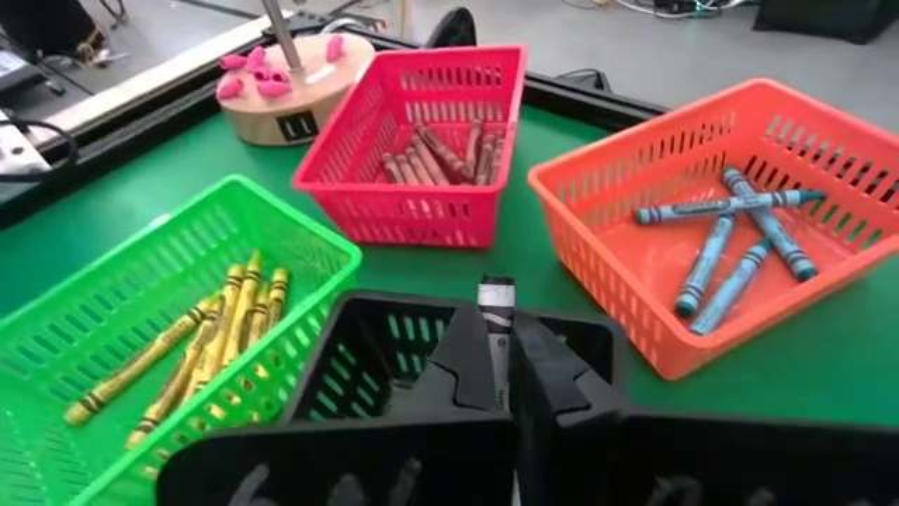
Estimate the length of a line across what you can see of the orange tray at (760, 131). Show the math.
Actual size ~ 15.1 cm
Edges: (584, 286), (869, 125)
Size in the image = sqrt((869 - 584)**2 + (286 - 125)**2) = 327 px
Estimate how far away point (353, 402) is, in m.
0.188
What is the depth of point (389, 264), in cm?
27.0
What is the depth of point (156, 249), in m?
0.231
